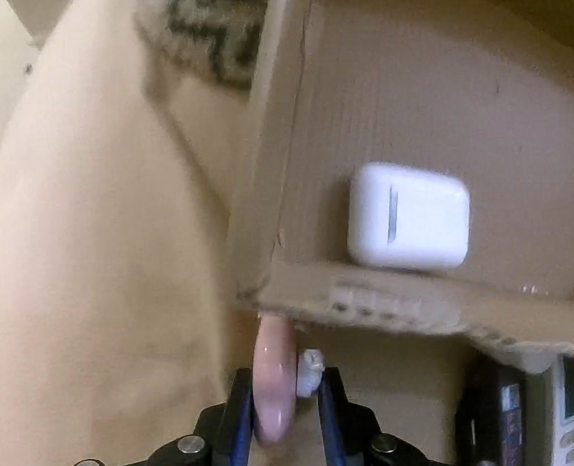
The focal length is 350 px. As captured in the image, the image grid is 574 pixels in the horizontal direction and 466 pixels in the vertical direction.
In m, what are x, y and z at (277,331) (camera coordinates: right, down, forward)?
(-0.003, 0.029, 0.101)

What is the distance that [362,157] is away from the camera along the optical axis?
0.148 metres

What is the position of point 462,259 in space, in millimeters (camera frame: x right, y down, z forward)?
(73, 9, 132)

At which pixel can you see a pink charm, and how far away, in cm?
(272,394), 9.2 cm

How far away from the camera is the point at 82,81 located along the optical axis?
169 millimetres

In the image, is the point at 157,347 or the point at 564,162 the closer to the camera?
the point at 157,347

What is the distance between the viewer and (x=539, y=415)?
0.339ft

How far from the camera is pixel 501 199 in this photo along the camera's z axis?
149mm

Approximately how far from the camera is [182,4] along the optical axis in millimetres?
144

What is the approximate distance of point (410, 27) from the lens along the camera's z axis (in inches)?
5.96

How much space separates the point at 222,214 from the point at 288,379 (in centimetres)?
7.5

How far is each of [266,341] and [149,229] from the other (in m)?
0.076

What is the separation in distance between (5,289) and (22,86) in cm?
15.0

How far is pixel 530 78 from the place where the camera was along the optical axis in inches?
6.01

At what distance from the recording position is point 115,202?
0.144 metres

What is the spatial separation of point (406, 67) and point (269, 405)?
15.9 centimetres

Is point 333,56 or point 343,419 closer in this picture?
point 343,419

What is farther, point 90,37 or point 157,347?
point 90,37
